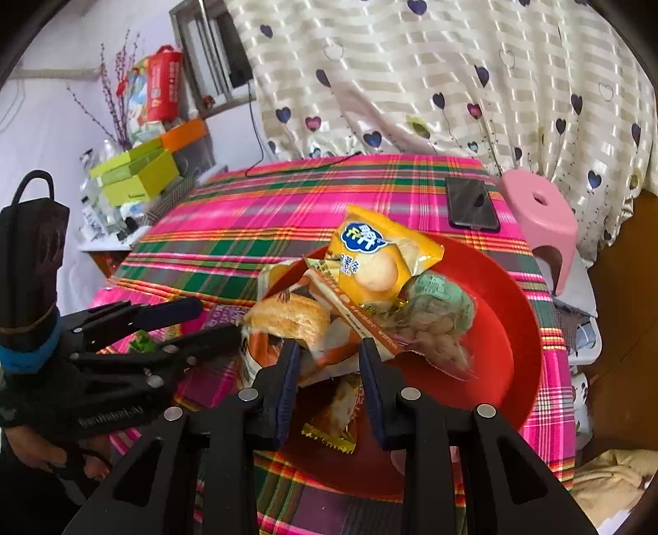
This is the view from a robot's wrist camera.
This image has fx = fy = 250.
Tell me the distance from the viewpoint to the point at [147, 175].
20.4 in.

Which object has the greater depth, the point at [492, 365] or the point at [283, 200]?
The point at [283, 200].

What's the camera depth reading for the point at [422, 324]?
6.2 in.

